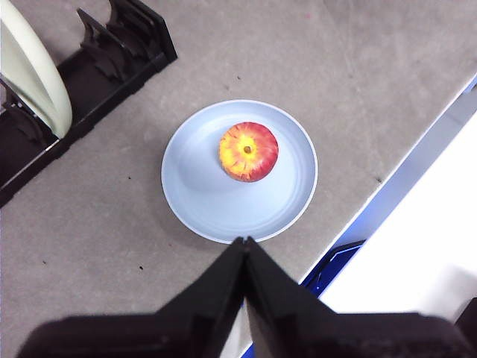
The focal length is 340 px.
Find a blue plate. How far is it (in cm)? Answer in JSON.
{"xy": [202, 194], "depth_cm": 43.6}
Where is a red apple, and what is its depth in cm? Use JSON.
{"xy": [247, 151], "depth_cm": 39.6}
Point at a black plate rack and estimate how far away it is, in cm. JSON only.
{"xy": [112, 67], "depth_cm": 50.2}
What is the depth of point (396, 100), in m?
0.475
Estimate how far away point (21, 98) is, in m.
0.462
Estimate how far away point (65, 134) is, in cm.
46.2
